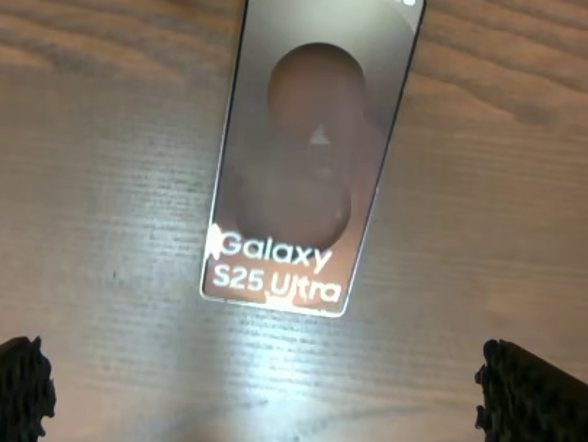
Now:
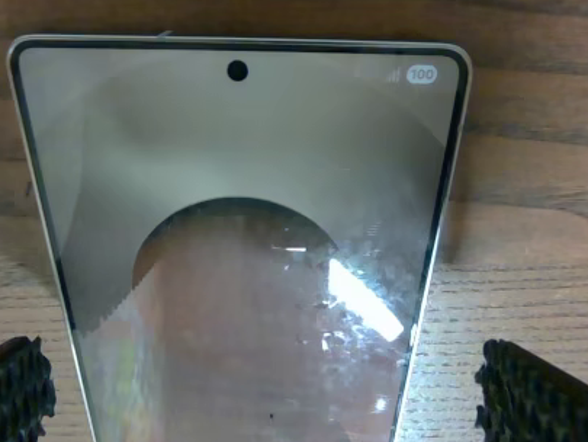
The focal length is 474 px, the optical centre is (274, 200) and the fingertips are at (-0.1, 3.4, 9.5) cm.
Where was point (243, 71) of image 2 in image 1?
out of view
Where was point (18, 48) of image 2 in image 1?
out of view
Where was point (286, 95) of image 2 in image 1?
[356, 1]
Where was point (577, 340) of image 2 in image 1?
[465, 167]
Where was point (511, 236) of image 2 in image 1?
[435, 96]
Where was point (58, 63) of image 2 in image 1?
out of view
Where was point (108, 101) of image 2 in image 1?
out of view
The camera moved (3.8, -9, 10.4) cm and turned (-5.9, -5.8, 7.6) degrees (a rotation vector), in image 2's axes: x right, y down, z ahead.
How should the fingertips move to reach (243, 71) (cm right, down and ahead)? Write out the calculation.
Same point in image 1: out of view, so can't triangulate
Estimated depth ≈ 8.5 cm
Right of the camera = (x - centre x) * depth / focal length = (243 - 274) * 8.5 / 474 = -0.6 cm
Down from the camera = (y - centre y) * depth / focal length = (71 - 200) * 8.5 / 474 = -2.3 cm
Offset = (right, down, depth) - fingertips = (-0.6, -2.3, 8.5) - (-0.1, 3.4, 9.5) = (-0.5, -5.7, -1.0) cm
Between the fingers? no
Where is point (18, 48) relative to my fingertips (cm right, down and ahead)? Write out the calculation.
Same point in image 1: out of view, so can't triangulate
Estimated depth ≈ 8.2 cm
Right of the camera = (x - centre x) * depth / focal length = (18 - 274) * 8.2 / 474 = -4.4 cm
Down from the camera = (y - centre y) * depth / focal length = (48 - 200) * 8.2 / 474 = -2.6 cm
Offset = (right, down, depth) - fingertips = (-4.4, -2.6, 8.2) - (-0.1, 3.4, 9.5) = (-4.3, -6.0, -1.3) cm
Between the fingers? no
